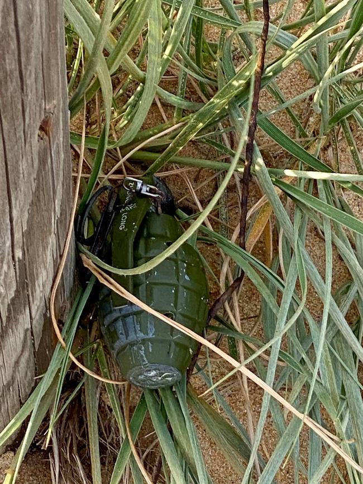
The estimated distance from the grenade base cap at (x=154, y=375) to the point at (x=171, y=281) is 4.9 centimetres.
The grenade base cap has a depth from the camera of 39.4 centimetres.
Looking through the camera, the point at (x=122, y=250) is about 39.4 centimetres away.
